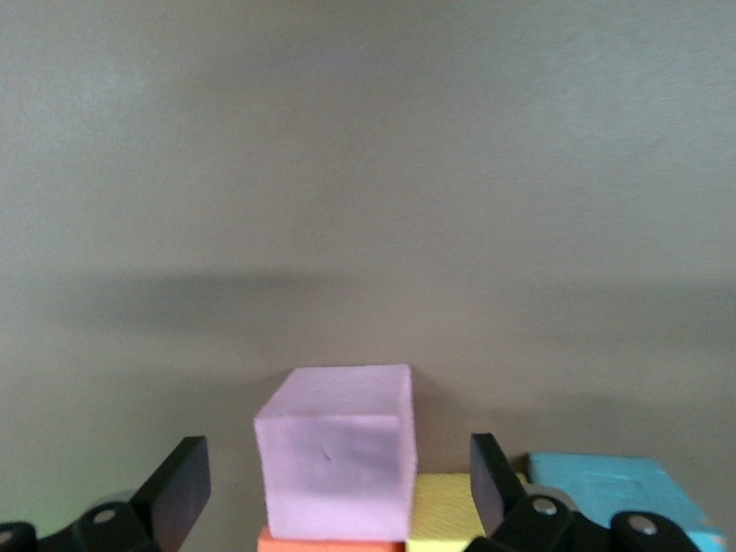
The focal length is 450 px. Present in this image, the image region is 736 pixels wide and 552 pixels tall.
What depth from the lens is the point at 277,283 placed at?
24.3 centimetres

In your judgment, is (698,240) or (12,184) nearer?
(698,240)

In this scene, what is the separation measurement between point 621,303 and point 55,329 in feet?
1.058

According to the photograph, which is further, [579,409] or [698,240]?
[579,409]

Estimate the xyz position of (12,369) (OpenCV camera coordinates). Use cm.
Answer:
(-22.9, 5.9, 28.1)

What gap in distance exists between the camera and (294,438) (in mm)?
194

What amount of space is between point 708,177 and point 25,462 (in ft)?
1.408

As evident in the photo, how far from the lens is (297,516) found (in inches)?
7.87

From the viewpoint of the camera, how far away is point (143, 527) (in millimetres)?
100

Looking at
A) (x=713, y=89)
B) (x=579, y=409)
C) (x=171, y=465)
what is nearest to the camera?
(x=171, y=465)

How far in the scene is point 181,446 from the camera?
0.451 feet

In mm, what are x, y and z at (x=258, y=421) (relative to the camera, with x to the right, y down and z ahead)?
(-50, 64, 197)

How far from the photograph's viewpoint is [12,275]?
26.9 cm

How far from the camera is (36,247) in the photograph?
10.37 inches

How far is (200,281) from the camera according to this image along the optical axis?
0.821ft

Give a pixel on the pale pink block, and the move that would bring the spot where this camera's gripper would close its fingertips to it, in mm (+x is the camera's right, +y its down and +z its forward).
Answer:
[336,449], offset (-4, 14, 28)

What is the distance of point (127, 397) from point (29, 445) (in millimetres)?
85

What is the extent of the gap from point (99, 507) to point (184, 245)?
16.6 cm
